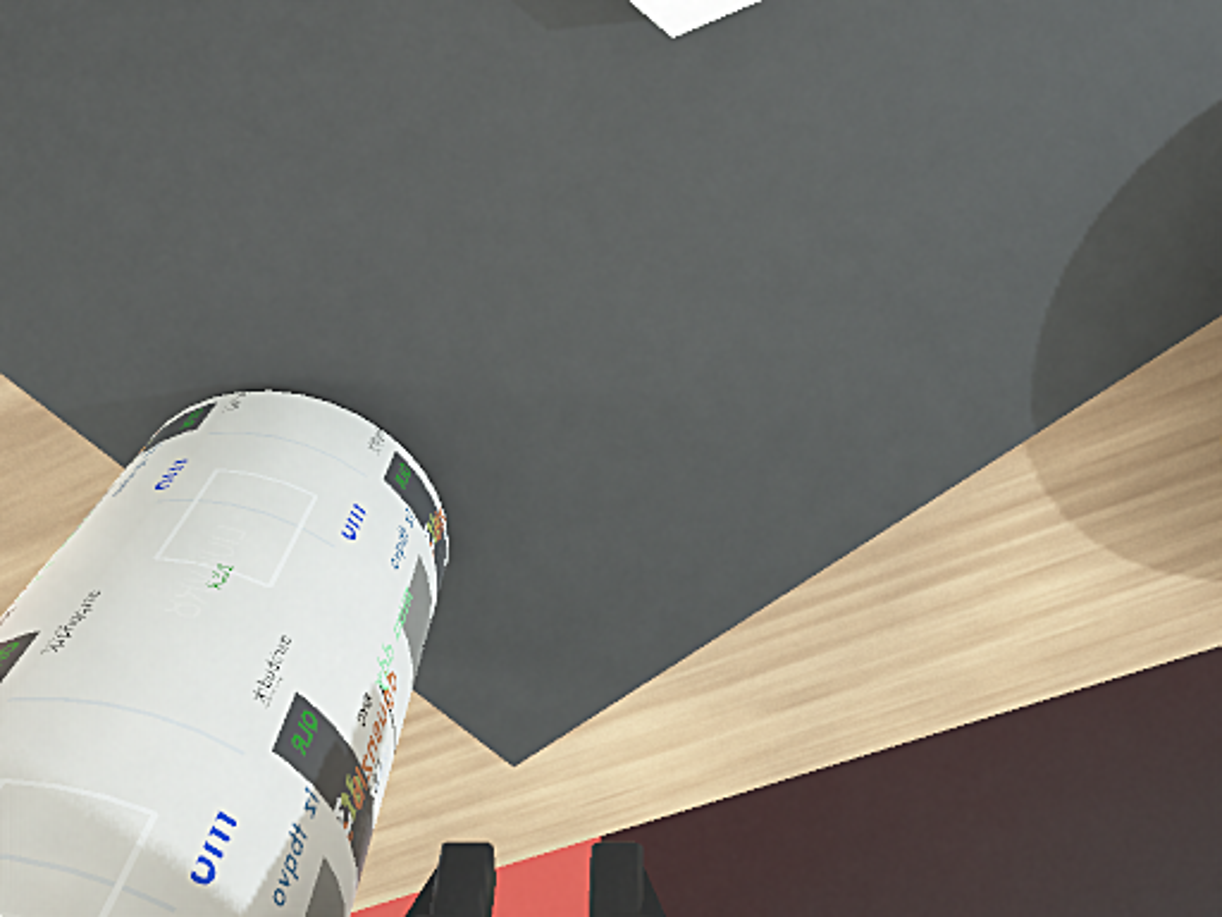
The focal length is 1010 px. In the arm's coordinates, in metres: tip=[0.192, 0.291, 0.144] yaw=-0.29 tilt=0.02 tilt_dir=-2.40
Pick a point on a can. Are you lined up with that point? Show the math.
Can: at (218, 669)
Going straight down, the gripper lands at: (581, 458)
Gap right in the image ~ -0.045 m
Gap up in the image ~ 0.014 m, after correcting for the viewing angle (in raw pixels, the point is below the landing spot)
Image right, in the arm's axes = (cos(yaw), sin(yaw)) = (cos(-0.29), sin(-0.29)) = (0.958, -0.286)
Image up, in the arm's axes = (-sin(yaw), cos(yaw)) = (0.286, 0.958)
Move = gap right * image right + gap up * image up = -0.045 * (0.958, -0.286) + 0.014 * (0.286, 0.958) = (-0.039, 0.026) m
Goal = tip + move = (0.192, 0.291) + (-0.039, 0.026) = (0.153, 0.317) m
Distance to move = sqrt((-0.039)**2 + 0.026**2) = 0.047 m
Lined up (within 0.02 m)? 0.047 >= 0.02, so no
